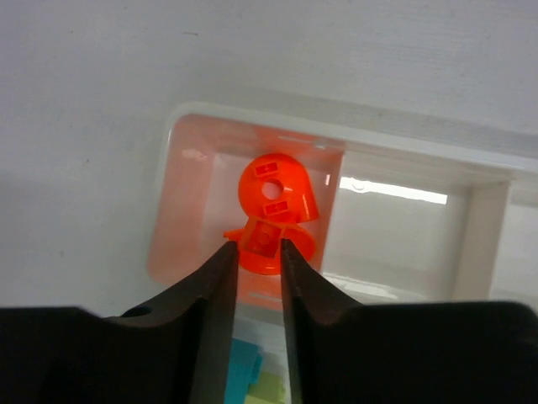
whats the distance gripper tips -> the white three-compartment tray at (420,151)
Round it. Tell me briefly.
9 centimetres from the fingertips.
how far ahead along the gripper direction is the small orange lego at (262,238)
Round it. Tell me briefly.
3 centimetres in the pointing direction.
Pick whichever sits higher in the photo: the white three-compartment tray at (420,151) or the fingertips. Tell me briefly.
The white three-compartment tray at (420,151) is higher in the photo.
